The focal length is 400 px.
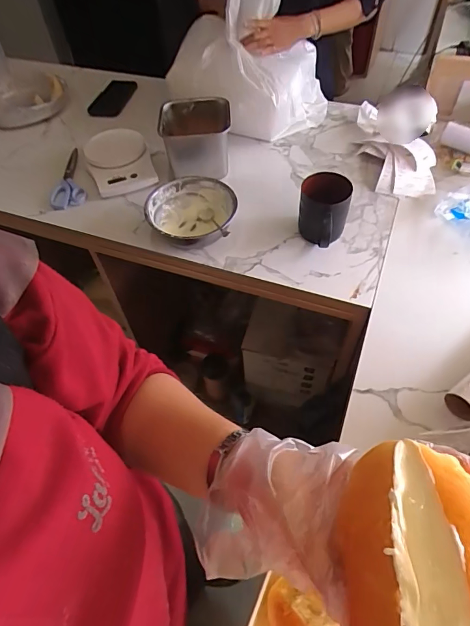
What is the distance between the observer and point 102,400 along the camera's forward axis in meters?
0.307

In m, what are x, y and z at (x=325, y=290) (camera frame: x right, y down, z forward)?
(0.147, -0.036, 0.641)

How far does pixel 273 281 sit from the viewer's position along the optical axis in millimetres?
656

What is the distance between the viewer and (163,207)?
74.0 cm

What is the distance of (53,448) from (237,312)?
3.374ft

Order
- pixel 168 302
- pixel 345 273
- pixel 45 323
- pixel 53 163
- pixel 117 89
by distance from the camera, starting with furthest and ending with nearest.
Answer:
pixel 168 302, pixel 117 89, pixel 53 163, pixel 345 273, pixel 45 323

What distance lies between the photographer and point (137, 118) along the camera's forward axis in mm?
1087

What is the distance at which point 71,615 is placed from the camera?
203mm

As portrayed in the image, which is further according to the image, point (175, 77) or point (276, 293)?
point (175, 77)

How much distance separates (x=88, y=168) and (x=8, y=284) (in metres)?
0.696

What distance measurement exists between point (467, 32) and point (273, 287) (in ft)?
3.325

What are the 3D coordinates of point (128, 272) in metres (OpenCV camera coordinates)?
(-0.331, -0.125, 1.236)

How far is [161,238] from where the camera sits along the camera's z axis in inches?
28.37

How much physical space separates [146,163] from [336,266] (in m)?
0.453

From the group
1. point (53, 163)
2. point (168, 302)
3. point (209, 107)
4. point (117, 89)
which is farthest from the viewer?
point (168, 302)

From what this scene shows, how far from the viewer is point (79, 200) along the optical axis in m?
0.786

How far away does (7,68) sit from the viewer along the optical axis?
3.332 ft

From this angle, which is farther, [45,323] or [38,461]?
[45,323]

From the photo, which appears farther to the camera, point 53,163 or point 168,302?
point 168,302

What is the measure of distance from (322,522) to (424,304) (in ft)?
1.767

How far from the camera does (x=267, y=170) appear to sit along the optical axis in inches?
33.78

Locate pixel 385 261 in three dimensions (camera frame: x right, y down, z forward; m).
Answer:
(0.255, -0.088, 0.674)

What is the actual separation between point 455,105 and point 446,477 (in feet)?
3.046
